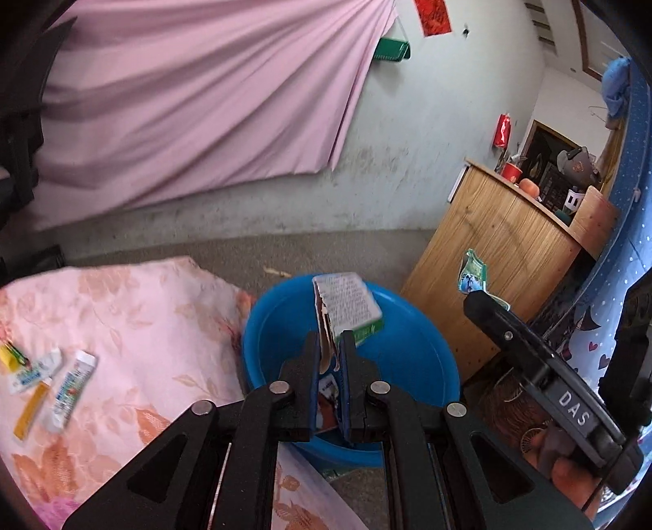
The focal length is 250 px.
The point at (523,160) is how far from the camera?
240.6 cm
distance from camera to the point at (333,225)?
150.2 cm
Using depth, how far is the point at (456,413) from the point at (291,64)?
104.1 cm
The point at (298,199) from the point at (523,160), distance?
333.9 cm
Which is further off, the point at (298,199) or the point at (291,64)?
the point at (298,199)
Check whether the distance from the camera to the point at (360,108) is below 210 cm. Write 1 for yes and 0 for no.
1
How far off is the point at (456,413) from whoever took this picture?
6.0 cm
